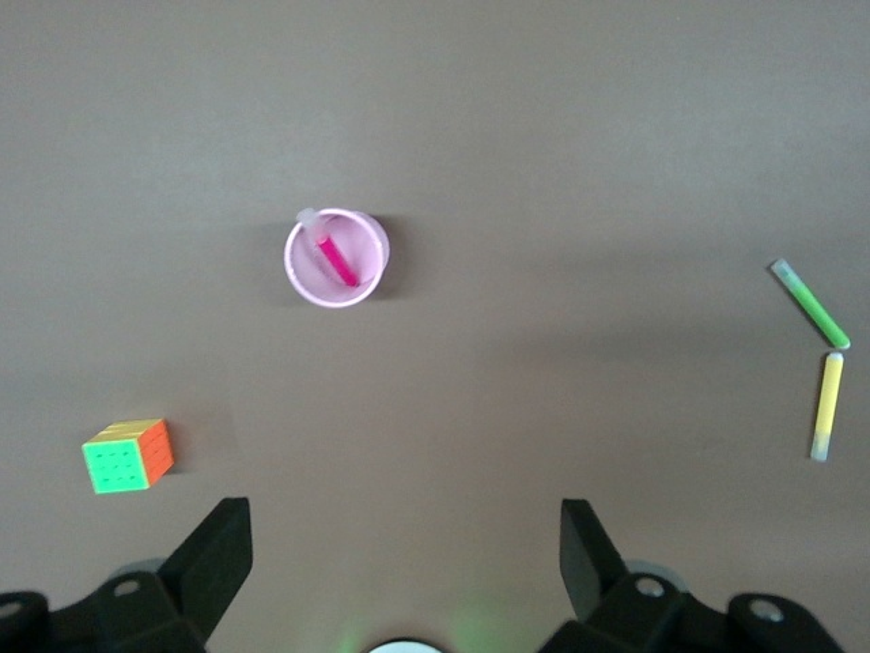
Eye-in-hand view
- Does the robot need to move its hand up or down, as its camera sees things, to point at the pink marker?
- Up.
- Which way should the end effector shift to line up with the pink cup, left or right?
- Left.
- How far must I push the gripper forward so the fingertips line up with the pink cup? Write numbers in words.
- Thirty-six centimetres.
- How far is the pink marker in front of your fingers, counting only the gripper's forward direction? Write numbers in words.
- Thirty-one centimetres.
- Relative to my fingertips, how far to the side is the pink marker? Write numbers in words.
- Left by ten centimetres.
